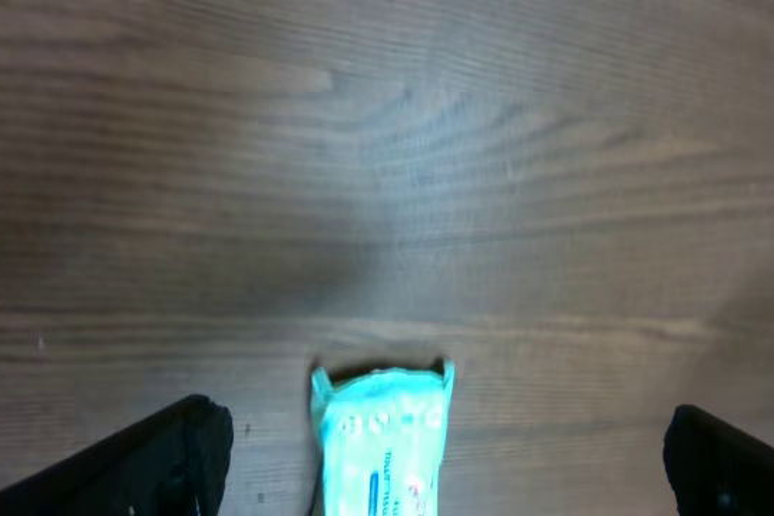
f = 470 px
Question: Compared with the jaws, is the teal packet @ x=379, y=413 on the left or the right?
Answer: left

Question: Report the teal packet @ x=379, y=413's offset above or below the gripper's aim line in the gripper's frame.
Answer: down 106mm

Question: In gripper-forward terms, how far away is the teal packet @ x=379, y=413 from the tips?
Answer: 110mm

